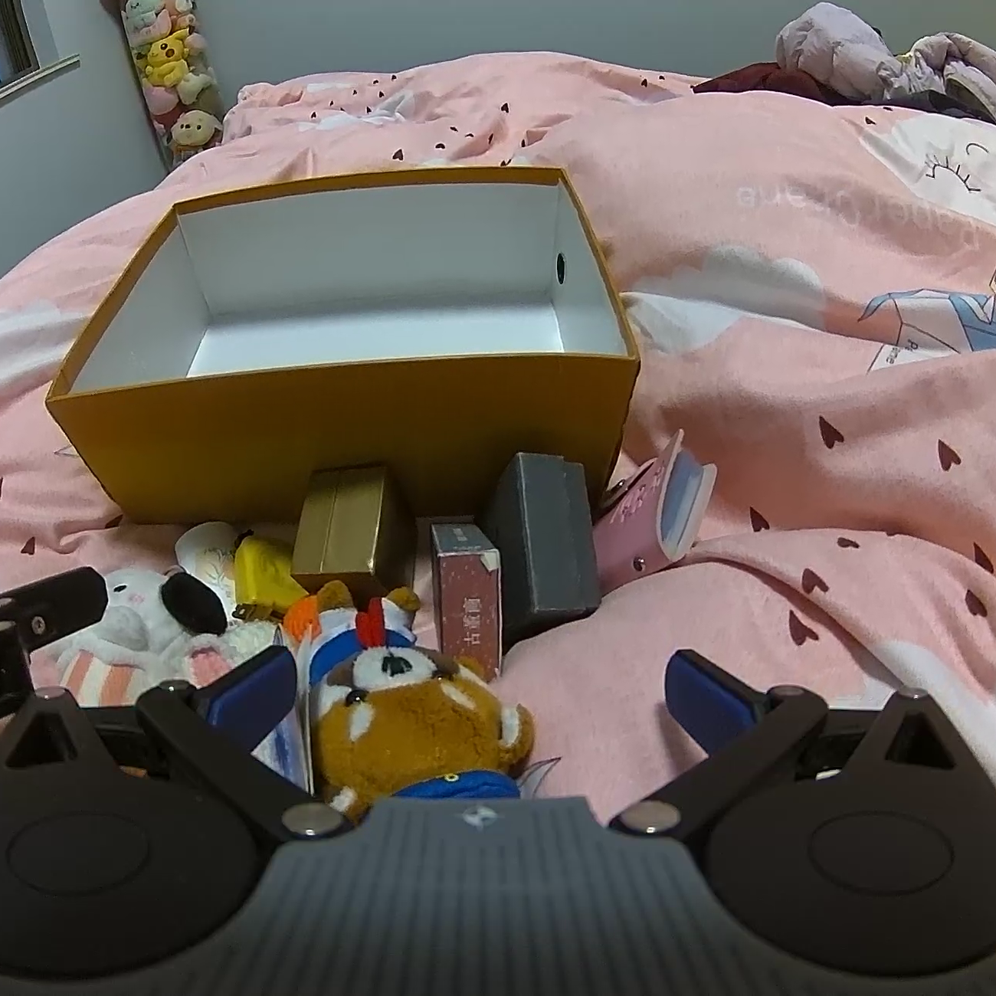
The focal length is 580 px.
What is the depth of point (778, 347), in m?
0.27
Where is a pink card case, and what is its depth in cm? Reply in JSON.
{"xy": [654, 506], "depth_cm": 24.0}
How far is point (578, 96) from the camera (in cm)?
60.4
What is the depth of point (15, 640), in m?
0.11
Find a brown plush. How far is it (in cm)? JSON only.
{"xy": [417, 721], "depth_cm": 16.4}
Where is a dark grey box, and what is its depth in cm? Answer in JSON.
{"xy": [547, 537], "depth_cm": 24.8}
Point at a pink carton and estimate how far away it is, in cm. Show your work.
Position in the image: (466, 606)
Opposite edges: (434, 602), (500, 599)
Size in pixels = √((500 - 434)² + (602 - 599)²) = 66 px
Actual size ≈ 2.6 cm
Distance from the camera = focal length × actual size / size in pixels = 580 × 2.6 / 66 = 22.8 cm
